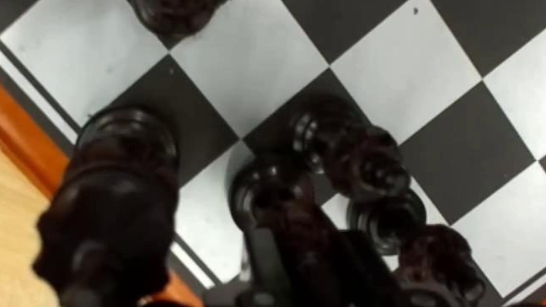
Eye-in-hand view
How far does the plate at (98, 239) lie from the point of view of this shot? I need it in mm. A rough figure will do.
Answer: This image doesn't seem to have a plate in it.
Give a pixel on a chessboard, and its distance along the optical axis in mm.
Answer: (404, 66), 228 millimeters
